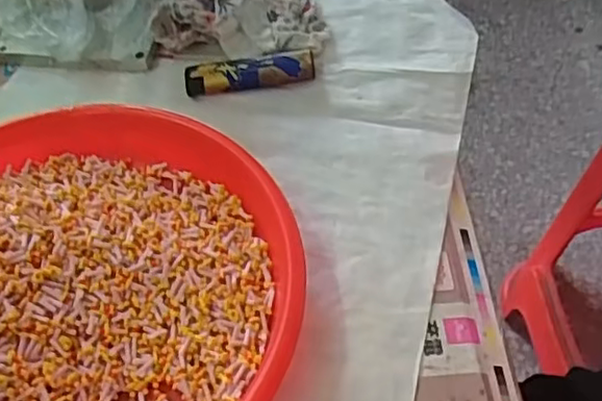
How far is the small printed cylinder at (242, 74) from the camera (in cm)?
42.7
